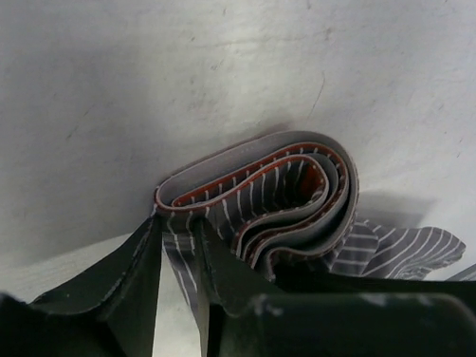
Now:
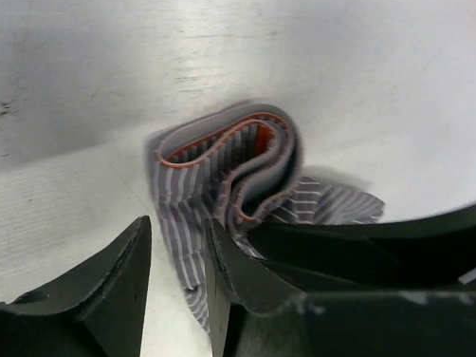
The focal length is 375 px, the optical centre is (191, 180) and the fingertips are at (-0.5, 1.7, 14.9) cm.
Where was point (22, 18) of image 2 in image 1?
out of view
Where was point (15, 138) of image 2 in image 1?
out of view
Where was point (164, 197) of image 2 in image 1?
[173, 243]
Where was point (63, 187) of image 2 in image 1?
[38, 252]
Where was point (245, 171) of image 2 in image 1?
[279, 220]
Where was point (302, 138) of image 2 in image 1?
[358, 167]
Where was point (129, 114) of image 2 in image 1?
[122, 155]
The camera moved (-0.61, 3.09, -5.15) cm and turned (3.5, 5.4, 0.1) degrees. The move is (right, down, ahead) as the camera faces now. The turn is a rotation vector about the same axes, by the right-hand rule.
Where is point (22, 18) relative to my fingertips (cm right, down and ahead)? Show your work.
Match in image 1: out of view, so can't triangulate
Estimated depth: about 13.3 cm
Right of the camera = (x - centre x) * depth / focal length = (22 - 191) * 13.3 / 375 = -6.0 cm
Down from the camera = (y - centre y) * depth / focal length = (18 - 180) * 13.3 / 375 = -5.7 cm
Offset = (right, down, depth) - fingertips = (-6.0, -5.7, 13.3) - (-0.5, 1.7, 14.9) = (-5.5, -7.4, -1.6) cm
Is that point where the fingertips would close? no
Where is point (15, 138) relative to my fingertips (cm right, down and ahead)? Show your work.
Match in image 1: out of view, so can't triangulate
Estimated depth: about 15.5 cm
Right of the camera = (x - centre x) * depth / focal length = (15 - 191) * 15.5 / 375 = -7.3 cm
Down from the camera = (y - centre y) * depth / focal length = (138 - 180) * 15.5 / 375 = -1.7 cm
Offset = (right, down, depth) - fingertips = (-7.3, -1.7, 15.5) - (-0.5, 1.7, 14.9) = (-6.8, -3.4, 0.6) cm
Is that point where the fingertips would close? no
